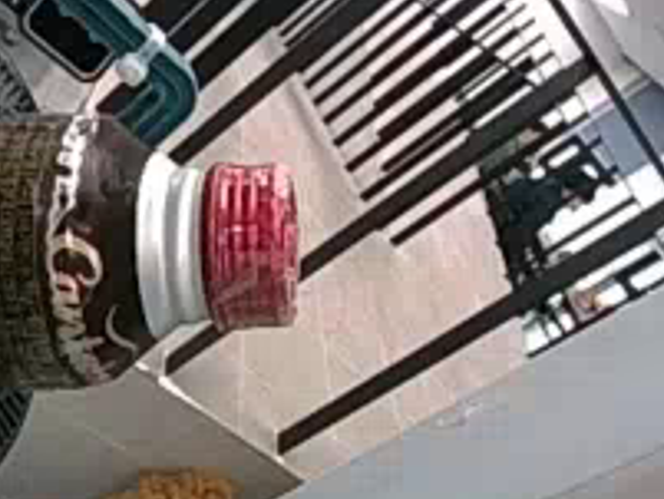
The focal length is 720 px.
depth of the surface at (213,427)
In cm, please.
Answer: 122.3cm
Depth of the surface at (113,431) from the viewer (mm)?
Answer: 1188mm
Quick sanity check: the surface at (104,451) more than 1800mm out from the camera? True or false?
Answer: false
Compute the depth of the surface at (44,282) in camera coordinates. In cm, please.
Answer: 11.8cm
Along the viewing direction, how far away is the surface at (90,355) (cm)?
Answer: 12.6cm
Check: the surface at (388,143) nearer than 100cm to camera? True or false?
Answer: false
